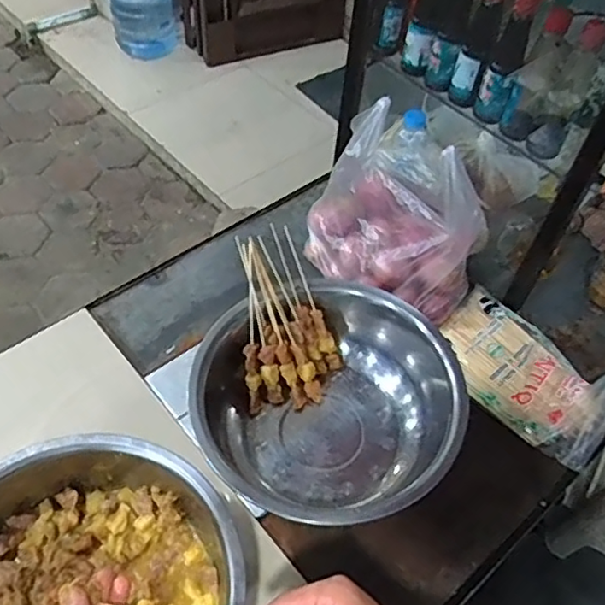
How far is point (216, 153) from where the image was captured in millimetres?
2349

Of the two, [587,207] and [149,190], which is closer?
[587,207]

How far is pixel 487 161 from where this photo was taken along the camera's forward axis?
1007mm

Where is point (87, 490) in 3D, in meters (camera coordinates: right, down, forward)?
(-0.233, 0.203, 0.665)

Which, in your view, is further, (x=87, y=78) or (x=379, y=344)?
(x=87, y=78)

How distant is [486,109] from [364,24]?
214 mm

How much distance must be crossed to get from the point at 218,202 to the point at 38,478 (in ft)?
5.60

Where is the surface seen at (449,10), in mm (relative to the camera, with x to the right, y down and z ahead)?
(176, -349, 732)

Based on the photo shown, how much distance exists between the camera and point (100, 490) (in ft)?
2.19

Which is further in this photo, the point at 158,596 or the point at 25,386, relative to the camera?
the point at 25,386

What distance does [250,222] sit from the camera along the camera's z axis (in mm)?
986

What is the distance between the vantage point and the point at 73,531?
635 millimetres

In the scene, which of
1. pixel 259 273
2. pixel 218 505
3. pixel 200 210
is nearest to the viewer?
pixel 218 505

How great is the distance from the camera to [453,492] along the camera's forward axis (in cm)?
75.0

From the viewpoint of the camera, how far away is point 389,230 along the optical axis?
32.27 inches

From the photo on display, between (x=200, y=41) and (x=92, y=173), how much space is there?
0.80 meters

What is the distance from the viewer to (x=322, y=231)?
885 millimetres

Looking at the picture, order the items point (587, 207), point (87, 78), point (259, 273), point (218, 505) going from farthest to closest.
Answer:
point (87, 78)
point (587, 207)
point (259, 273)
point (218, 505)

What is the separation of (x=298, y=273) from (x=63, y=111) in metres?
2.19

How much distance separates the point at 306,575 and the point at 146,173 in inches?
76.46

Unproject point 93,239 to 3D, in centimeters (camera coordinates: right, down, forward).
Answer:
(-72.8, -21.9, 213.4)

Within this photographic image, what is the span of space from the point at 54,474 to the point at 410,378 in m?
0.42

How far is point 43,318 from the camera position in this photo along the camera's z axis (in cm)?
195.8
